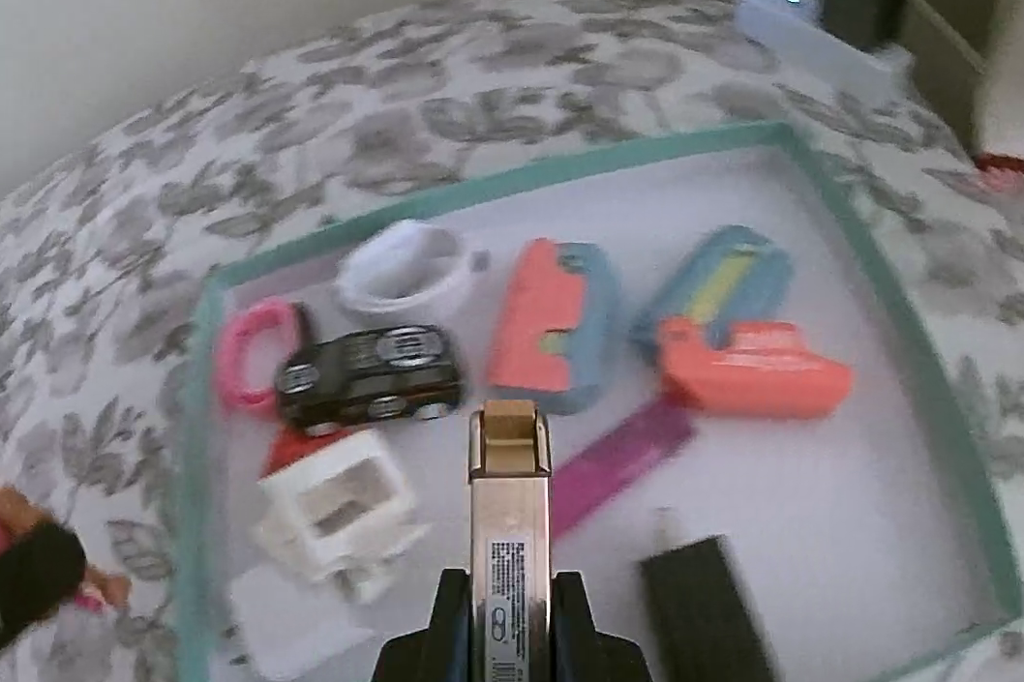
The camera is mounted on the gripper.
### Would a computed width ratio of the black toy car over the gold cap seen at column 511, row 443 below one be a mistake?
yes

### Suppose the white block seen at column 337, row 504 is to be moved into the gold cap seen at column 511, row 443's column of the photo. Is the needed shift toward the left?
no

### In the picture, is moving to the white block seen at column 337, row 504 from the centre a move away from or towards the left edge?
towards

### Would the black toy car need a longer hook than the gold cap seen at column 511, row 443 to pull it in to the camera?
yes

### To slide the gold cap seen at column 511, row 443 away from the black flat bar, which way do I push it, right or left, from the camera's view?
left

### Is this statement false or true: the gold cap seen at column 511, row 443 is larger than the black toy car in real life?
false

